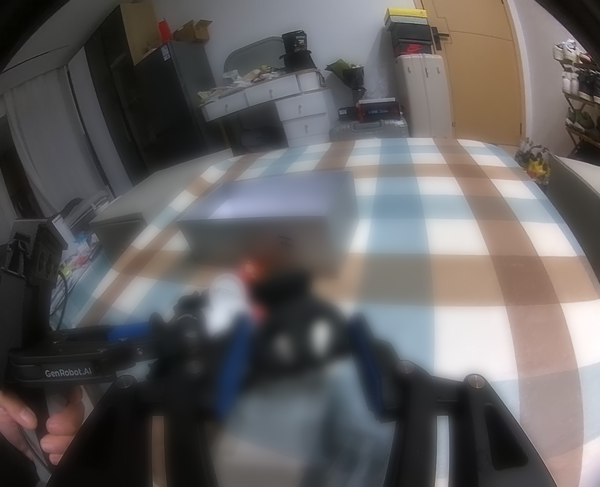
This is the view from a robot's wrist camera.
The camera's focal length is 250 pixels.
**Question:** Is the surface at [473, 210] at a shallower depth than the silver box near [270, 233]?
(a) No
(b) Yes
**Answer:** a

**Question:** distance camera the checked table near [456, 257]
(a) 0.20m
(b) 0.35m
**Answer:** a

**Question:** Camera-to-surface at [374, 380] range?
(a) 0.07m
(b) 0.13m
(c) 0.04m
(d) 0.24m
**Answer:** a

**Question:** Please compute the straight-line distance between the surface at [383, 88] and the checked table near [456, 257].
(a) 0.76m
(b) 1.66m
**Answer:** b

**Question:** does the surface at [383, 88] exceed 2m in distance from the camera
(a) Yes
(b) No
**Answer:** b

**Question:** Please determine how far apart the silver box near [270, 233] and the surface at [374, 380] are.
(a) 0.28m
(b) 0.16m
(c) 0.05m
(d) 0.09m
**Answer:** b

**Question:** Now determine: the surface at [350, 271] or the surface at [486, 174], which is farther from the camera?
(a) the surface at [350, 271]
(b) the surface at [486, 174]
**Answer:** b

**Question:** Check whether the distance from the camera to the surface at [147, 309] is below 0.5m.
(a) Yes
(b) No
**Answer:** a

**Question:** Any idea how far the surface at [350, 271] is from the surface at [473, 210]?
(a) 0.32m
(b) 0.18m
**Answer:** b

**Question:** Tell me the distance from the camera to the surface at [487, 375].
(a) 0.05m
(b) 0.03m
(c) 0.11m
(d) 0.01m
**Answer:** c

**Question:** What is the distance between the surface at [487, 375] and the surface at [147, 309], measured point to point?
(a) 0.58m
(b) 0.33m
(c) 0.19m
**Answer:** b

